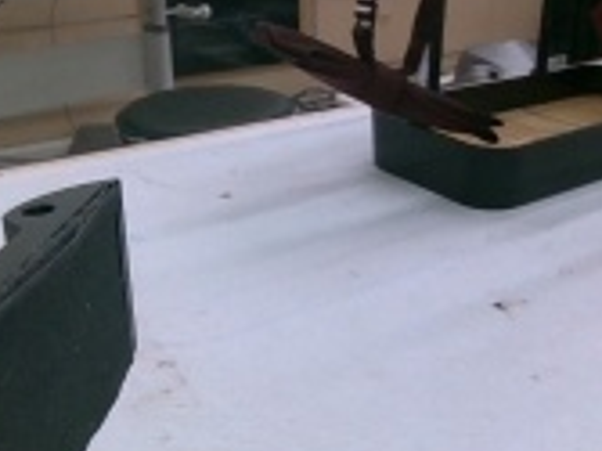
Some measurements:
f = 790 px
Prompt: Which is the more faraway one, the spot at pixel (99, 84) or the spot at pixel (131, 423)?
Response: the spot at pixel (99, 84)

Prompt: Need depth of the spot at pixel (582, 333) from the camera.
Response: around 10.1 inches

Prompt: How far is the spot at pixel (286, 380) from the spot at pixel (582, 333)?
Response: around 3.9 inches

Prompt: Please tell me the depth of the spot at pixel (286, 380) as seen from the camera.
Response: around 9.4 inches

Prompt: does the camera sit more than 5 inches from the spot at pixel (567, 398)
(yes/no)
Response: yes

